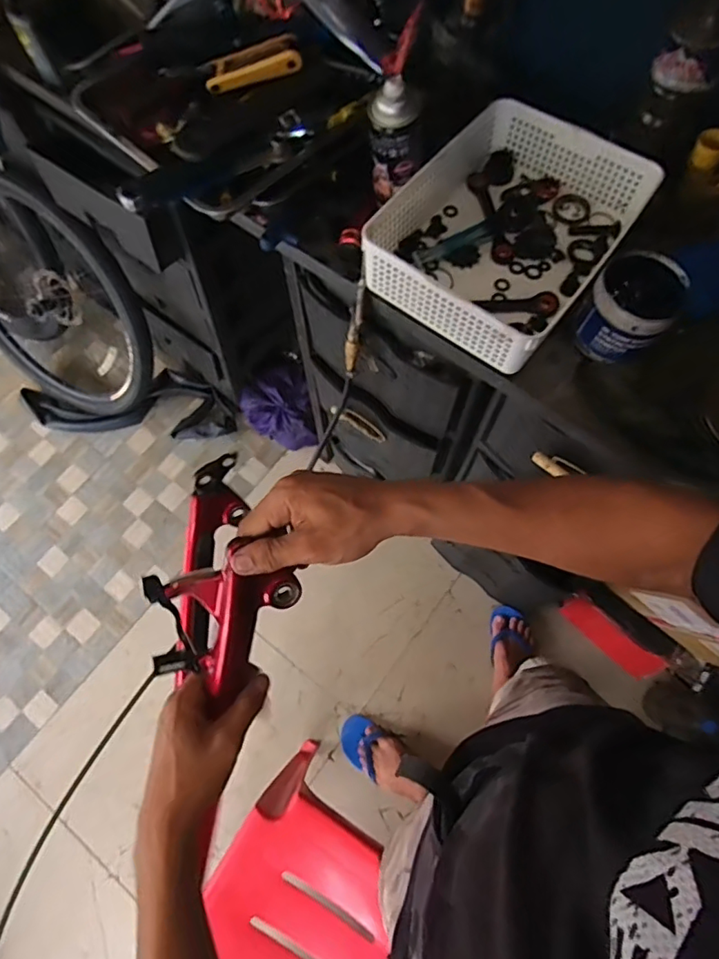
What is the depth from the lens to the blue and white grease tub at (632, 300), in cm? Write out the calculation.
Edge pixels: (655, 252), (611, 362)
Real size parallel to the image plane ≈ 14.4 cm
Size in the image = √((655 − 611)² + (362 − 252)²) = 118 px
Focal length ≈ 550 px
Distance = focal length × real size / size in the image = 550 × 14.4 / 118 = 67.1 cm
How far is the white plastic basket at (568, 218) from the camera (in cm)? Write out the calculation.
Edge pixels: (573, 125), (424, 327)
Real size parallel to the image plane ≈ 31.6 cm
Size in the image = √((573 − 424)² + (327 − 125)²) = 251 px
Distance = focal length × real size / size in the image = 550 × 31.6 / 251 = 69.2 cm
